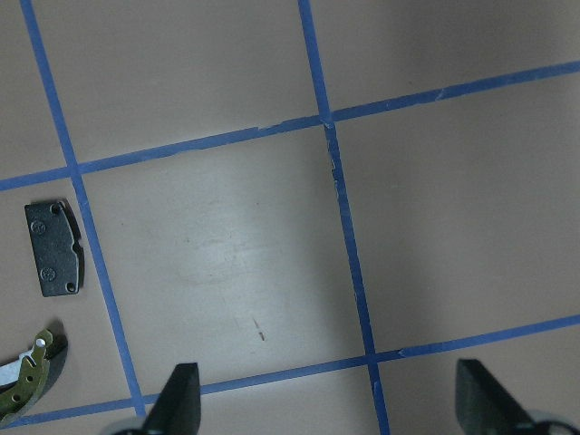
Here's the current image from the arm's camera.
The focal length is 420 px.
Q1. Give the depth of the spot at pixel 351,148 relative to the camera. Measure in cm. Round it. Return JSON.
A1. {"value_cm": 39}

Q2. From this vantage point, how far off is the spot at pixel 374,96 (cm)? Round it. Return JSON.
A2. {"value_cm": 38}

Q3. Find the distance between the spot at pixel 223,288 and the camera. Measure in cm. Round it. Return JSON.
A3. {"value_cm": 41}

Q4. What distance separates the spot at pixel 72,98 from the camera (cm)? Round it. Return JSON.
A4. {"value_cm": 38}

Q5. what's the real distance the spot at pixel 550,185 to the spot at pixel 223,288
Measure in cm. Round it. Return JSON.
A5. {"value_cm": 32}

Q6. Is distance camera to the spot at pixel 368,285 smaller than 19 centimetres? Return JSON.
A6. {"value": false}

